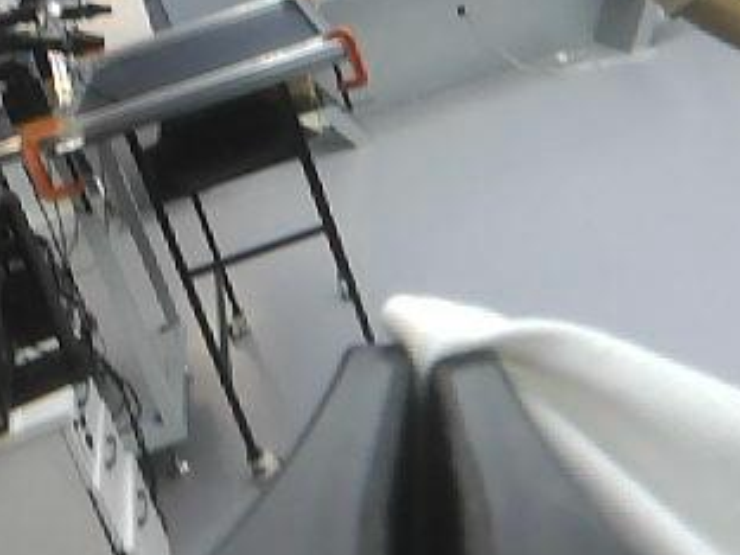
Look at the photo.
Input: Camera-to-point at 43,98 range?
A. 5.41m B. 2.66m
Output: B
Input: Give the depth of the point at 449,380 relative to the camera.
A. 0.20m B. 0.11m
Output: B
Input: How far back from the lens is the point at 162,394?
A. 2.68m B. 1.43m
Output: A
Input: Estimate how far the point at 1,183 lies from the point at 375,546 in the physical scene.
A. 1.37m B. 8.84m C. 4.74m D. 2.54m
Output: D
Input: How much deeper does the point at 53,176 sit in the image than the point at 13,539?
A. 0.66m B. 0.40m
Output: B
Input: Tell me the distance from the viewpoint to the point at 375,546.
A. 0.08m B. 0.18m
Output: A
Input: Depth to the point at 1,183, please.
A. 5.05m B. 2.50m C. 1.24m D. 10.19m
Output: B
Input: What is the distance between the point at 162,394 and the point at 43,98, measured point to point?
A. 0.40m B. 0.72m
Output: B
